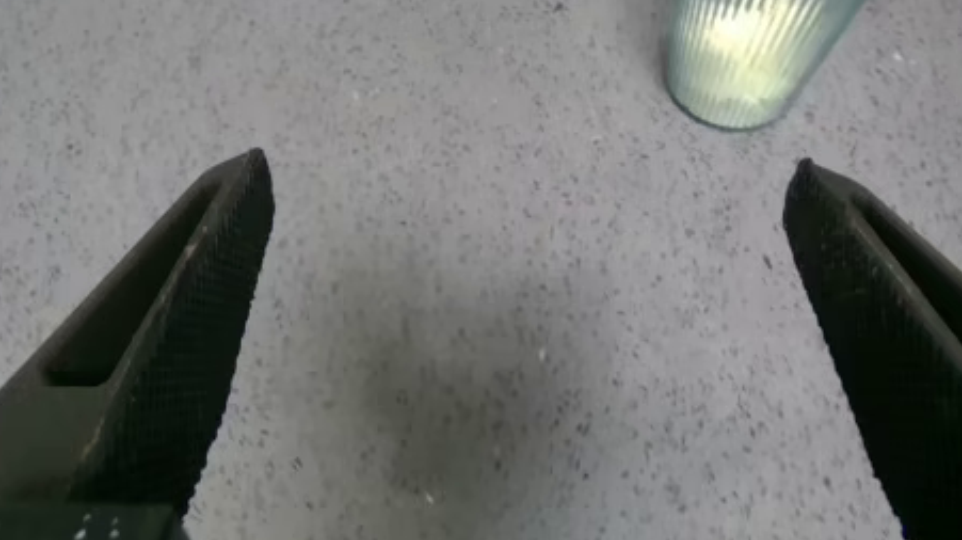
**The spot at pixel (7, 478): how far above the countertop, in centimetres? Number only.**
24.2

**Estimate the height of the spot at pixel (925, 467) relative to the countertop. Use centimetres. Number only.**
21.6

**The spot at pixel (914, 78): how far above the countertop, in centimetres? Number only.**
0.0

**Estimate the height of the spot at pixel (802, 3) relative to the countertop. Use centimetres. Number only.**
9.9

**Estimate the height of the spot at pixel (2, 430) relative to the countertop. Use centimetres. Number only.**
24.0

